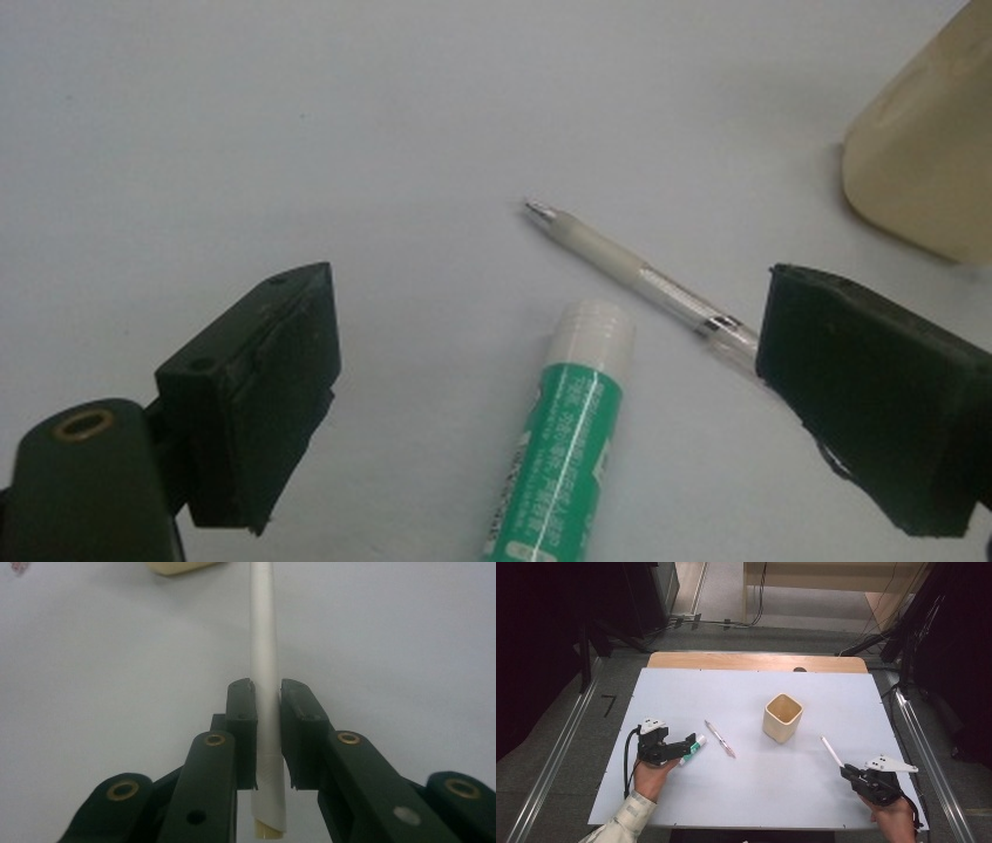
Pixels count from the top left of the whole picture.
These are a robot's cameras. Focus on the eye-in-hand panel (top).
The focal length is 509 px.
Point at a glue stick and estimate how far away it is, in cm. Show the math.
Pixel: (567, 445)
Edges: (524, 425), (608, 451)
Size in the image = √((608 - 524)² + (451 - 425)²) = 88 px
True size ≈ 2.3 cm
Distance = focal length · true size / size in the image = 509 · 2.3 / 88 = 13.3 cm
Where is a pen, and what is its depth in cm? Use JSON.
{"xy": [636, 277], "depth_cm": 19.3}
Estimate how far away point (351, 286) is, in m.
0.172
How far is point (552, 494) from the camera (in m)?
0.124
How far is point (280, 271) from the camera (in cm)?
17.0
